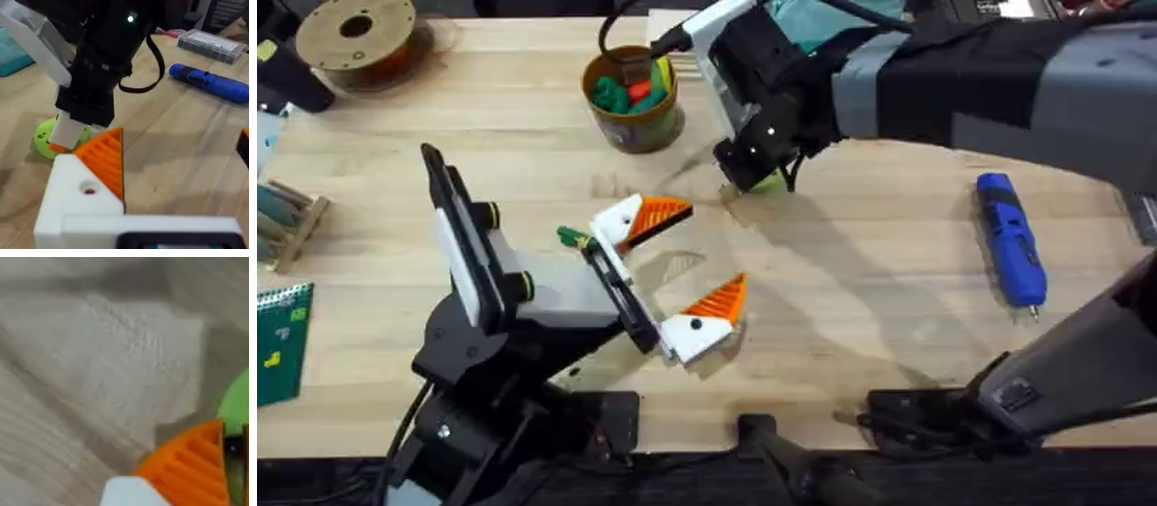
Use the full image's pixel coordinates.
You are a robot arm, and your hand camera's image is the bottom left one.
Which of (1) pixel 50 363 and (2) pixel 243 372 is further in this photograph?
(1) pixel 50 363

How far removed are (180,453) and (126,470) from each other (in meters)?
0.061

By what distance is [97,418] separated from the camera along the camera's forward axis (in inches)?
8.95

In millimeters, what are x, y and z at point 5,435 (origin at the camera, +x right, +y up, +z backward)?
(-52, -25, -235)

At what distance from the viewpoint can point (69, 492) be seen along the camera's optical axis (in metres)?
0.234

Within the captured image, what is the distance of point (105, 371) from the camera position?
0.224 meters

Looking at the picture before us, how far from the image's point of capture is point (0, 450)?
23.6cm

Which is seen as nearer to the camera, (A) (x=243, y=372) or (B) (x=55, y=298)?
(A) (x=243, y=372)

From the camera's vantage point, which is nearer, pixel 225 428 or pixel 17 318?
pixel 225 428

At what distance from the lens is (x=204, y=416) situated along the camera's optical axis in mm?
220

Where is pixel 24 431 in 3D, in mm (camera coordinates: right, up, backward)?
(-44, -23, -233)

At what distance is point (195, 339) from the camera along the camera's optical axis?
0.216m

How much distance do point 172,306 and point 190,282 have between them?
0.042 ft

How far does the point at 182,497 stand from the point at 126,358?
8.2 centimetres

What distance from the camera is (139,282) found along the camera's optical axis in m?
0.216

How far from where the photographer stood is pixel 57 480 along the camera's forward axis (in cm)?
23.4

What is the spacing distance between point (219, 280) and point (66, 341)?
0.236 ft

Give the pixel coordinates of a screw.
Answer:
[233, 448]
